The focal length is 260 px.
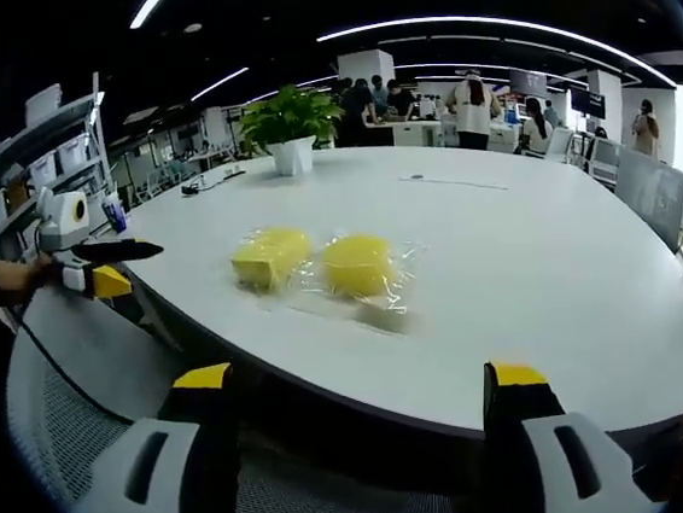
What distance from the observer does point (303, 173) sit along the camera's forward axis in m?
0.87

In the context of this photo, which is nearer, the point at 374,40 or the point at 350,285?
the point at 350,285

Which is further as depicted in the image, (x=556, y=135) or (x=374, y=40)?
(x=374, y=40)

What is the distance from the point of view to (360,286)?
0.27 m

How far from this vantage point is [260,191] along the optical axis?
0.76 meters

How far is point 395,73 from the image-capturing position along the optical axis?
194.90 inches

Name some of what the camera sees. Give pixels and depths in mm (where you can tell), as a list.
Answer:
- table (540, 261): 269 mm
- potted plant (290, 126): 751 mm
- grey mesh chair (66, 436)

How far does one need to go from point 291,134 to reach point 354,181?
0.31 m

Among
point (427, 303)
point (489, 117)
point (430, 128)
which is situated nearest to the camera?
point (427, 303)

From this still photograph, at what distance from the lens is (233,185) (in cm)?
93.9

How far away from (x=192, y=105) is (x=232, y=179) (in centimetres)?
587.7

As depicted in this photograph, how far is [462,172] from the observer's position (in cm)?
65.3

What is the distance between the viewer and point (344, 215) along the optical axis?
0.48m

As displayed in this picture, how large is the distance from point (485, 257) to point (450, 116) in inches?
118.96

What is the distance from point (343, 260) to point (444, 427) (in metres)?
0.20

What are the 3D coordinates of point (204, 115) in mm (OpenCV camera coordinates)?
(-3523, -3519, 5009)

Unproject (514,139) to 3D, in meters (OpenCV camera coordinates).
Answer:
(2.111, -1.465, 2.361)

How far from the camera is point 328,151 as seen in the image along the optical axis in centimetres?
126.8
